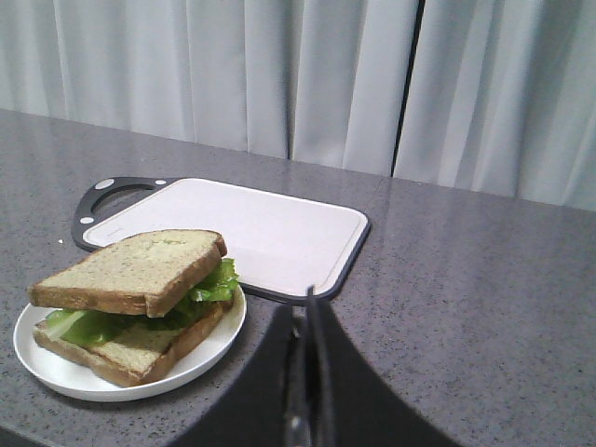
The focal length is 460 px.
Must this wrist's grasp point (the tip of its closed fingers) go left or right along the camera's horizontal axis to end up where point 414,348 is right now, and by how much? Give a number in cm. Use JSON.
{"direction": "right", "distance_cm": 10.2}

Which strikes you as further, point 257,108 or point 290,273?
point 257,108

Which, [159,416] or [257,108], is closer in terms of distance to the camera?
[159,416]

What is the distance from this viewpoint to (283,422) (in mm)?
67

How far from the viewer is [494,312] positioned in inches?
18.21

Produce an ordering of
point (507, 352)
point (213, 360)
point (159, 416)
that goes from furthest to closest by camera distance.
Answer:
1. point (507, 352)
2. point (213, 360)
3. point (159, 416)

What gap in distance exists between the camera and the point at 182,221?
1.939ft

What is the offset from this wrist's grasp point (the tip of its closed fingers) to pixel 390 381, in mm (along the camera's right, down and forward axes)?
(73, 102, 251)

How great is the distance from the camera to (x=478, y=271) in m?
0.537

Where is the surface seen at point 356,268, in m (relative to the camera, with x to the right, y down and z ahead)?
(0.070, 0.064, 0.523)

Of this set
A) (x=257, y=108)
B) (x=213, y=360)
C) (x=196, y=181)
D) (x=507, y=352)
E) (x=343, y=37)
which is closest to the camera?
(x=213, y=360)

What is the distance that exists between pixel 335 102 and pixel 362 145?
0.090 m

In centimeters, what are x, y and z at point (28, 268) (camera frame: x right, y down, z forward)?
(-27.7, 5.8, 48.1)

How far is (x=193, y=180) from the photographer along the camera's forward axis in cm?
72.2

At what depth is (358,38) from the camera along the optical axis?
2.526 ft

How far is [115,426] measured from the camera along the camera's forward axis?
12.36 inches

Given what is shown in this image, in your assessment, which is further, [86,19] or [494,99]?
[86,19]

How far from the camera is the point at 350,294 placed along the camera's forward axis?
474 millimetres

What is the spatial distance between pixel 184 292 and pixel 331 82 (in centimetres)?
55.3

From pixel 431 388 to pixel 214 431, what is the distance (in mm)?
339

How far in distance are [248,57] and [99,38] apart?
324 mm

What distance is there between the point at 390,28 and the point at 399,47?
33mm

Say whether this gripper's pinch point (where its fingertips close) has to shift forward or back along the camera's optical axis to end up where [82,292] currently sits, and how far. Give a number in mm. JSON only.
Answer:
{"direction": "forward", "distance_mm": 221}

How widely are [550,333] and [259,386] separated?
44.7 centimetres

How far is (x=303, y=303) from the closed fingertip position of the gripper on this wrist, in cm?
33.7

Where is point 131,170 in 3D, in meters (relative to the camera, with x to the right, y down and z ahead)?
(-0.271, -0.069, 0.763)

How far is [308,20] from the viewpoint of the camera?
75.6cm
